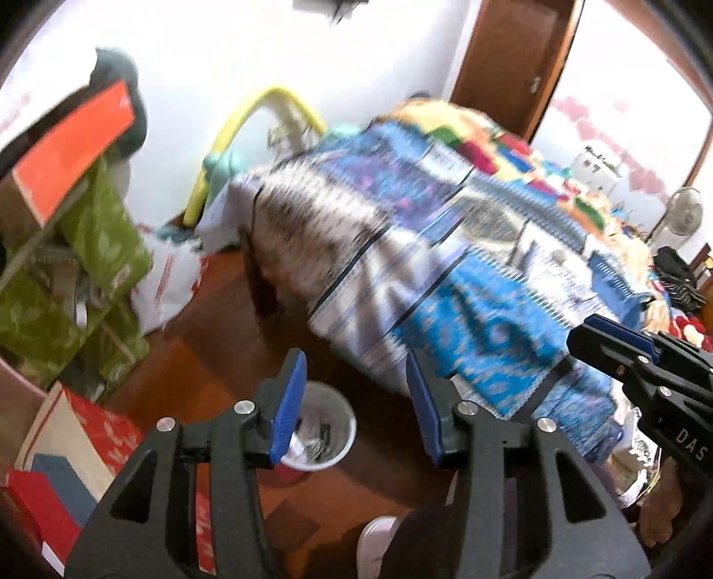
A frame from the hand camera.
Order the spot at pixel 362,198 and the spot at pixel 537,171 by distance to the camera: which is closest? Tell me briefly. Looks like the spot at pixel 362,198.
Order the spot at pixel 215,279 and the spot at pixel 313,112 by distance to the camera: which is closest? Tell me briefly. Looks like the spot at pixel 215,279.
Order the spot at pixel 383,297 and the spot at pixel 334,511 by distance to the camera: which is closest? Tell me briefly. Looks like the spot at pixel 383,297.
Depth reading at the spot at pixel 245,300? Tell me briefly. Roughly 83.5 centimetres from the viewpoint.
